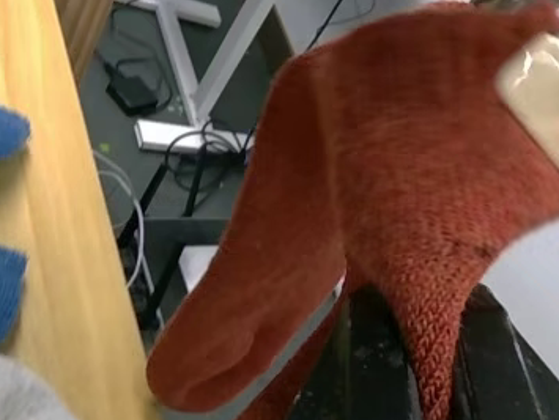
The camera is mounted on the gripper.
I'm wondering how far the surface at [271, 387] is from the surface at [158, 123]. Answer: Roughly 123.0 centimetres.
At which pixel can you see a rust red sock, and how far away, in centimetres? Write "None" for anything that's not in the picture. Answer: [405, 183], 8.0 centimetres
